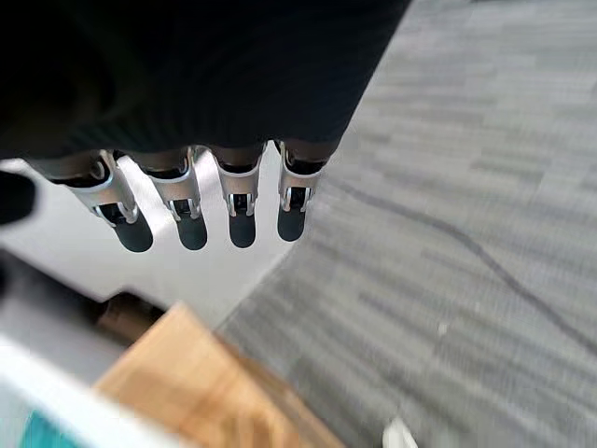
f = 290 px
Q: Need depth of the surface at column 385, row 316 from the camera.
A: 69.8 centimeters
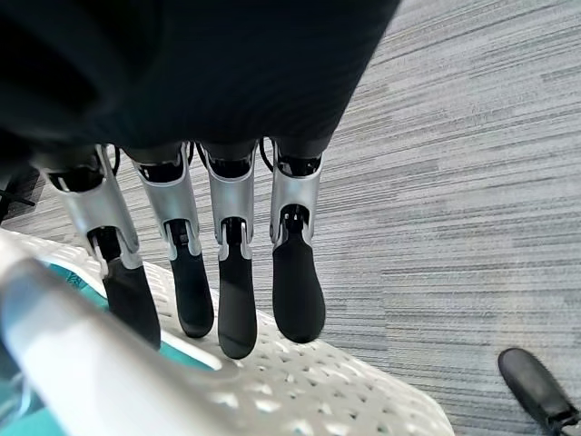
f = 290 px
Q: Need depth of the surface at column 73, row 198 from the camera.
A: 8.0 centimeters
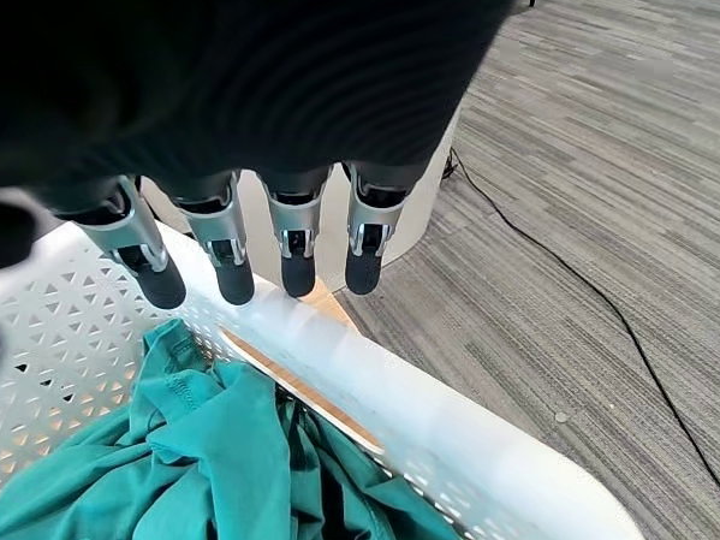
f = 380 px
Q: Need depth of the surface at column 379, row 408 from the camera.
A: 12.8 centimeters
